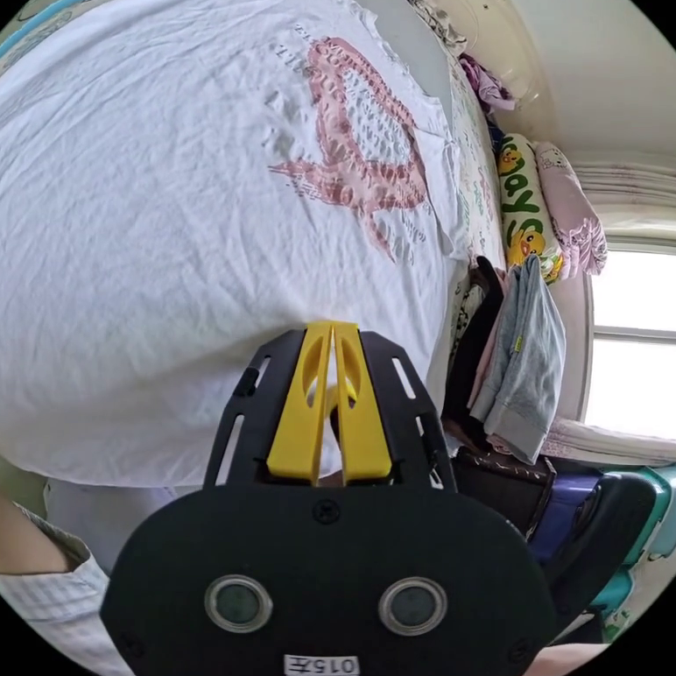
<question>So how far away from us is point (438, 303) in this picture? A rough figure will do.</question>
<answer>42 cm</answer>
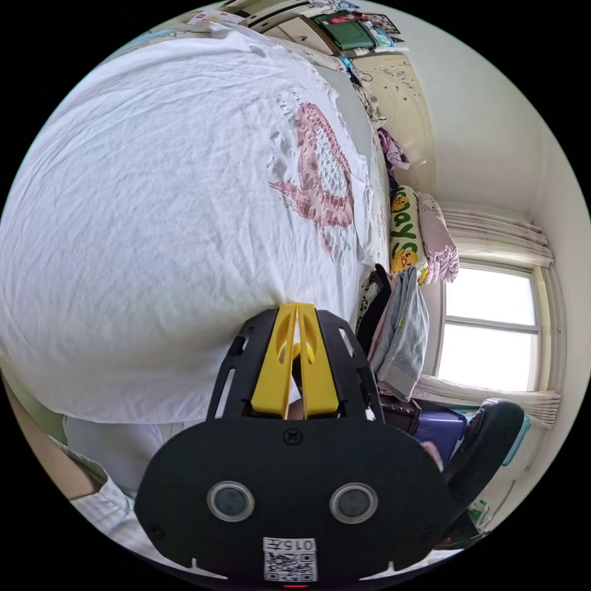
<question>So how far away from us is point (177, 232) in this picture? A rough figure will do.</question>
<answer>10 cm</answer>
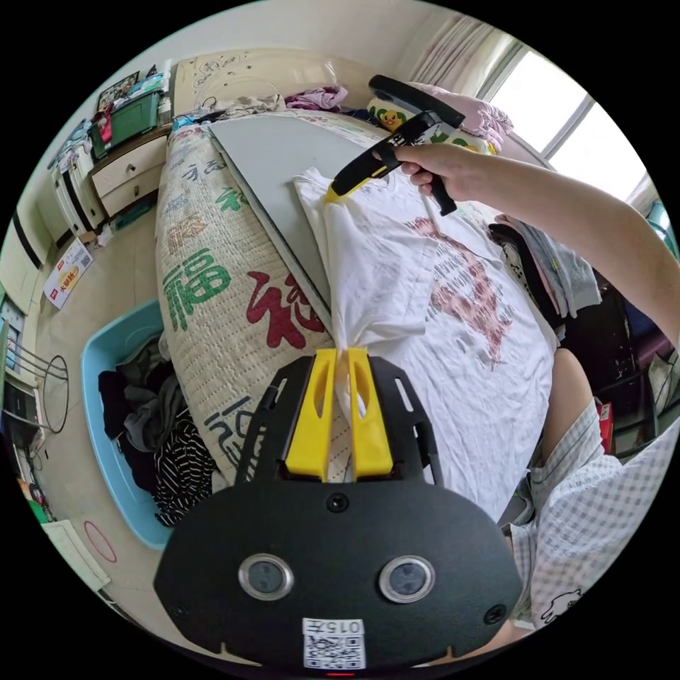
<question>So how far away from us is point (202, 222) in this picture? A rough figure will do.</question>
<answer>28 cm</answer>
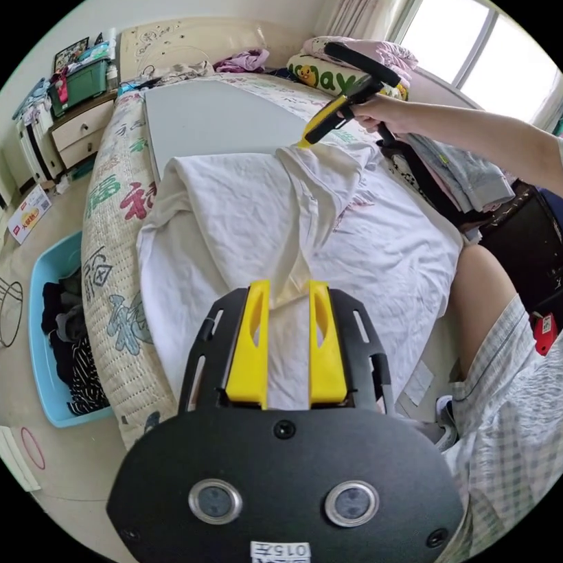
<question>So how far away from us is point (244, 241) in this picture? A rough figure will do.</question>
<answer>26 cm</answer>
